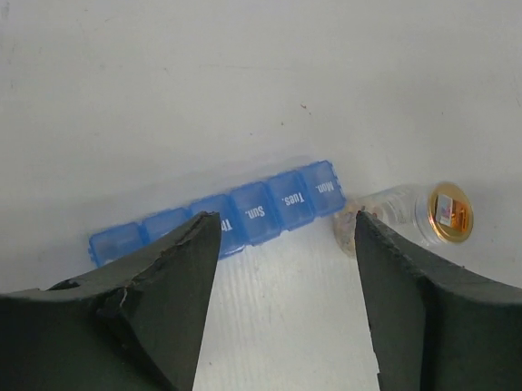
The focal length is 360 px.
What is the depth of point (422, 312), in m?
0.074
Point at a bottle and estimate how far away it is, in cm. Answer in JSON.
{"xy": [431, 214], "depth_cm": 20.7}
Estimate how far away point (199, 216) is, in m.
0.133
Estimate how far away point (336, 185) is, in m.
0.270
